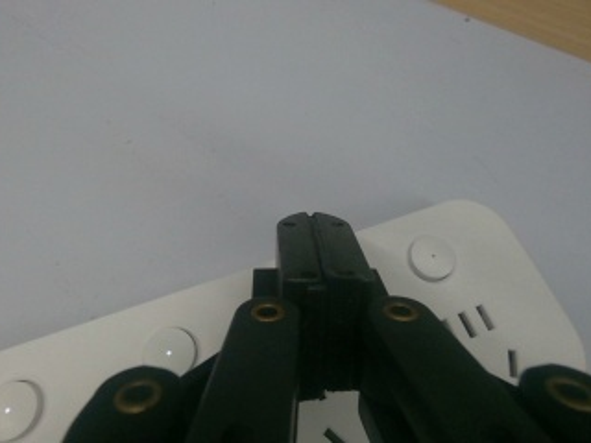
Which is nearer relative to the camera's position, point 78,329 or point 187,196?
point 78,329

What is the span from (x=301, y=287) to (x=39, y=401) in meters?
0.08

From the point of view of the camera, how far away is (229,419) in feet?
0.16

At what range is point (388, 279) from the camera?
0.12 metres

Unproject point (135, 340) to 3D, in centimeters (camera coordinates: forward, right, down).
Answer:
(10.9, -4.5, 3.3)

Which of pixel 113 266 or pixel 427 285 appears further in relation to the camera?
pixel 113 266

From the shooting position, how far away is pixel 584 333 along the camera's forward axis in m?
0.16

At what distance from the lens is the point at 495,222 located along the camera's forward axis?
13.8 cm

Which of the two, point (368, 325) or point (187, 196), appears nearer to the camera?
point (368, 325)

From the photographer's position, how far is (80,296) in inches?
5.61

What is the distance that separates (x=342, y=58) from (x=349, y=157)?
60 millimetres

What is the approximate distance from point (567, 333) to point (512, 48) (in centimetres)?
16.0

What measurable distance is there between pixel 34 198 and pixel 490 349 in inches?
6.82

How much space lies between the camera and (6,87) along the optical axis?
6.95 inches

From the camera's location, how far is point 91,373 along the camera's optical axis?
0.343ft

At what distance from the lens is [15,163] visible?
0.530 feet

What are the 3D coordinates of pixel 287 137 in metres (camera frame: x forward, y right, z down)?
(0.181, -0.004, -0.038)

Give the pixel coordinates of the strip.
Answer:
(514, 250)
